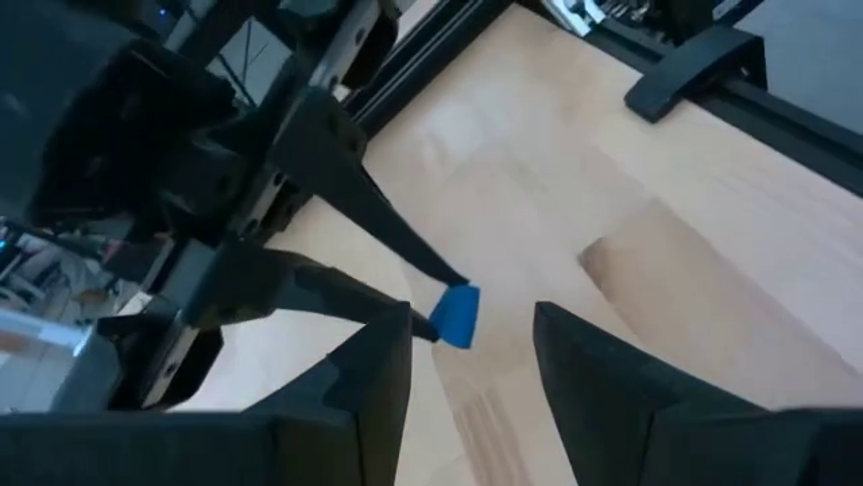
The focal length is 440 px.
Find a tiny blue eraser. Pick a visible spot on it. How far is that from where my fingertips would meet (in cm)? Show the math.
Where the fingertips would meet: at (475, 323), depth ≈ 11.0 cm
Tiny blue eraser: at (456, 309), depth ≈ 13.7 cm
Ahead = object depth - fingertip depth = 13.7 - 11.0 = 2.7 cm
Right of the fingertips ≈ -0.3 cm
Down from the fingertips ≈ 0.1 cm
Straight-line distance = √(ahead² + right² + down²) = √(2.7² + (-0.3)² + 0.1²) = 2.7 cm
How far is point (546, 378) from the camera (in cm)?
9.7
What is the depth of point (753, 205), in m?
0.17
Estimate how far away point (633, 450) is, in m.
0.06
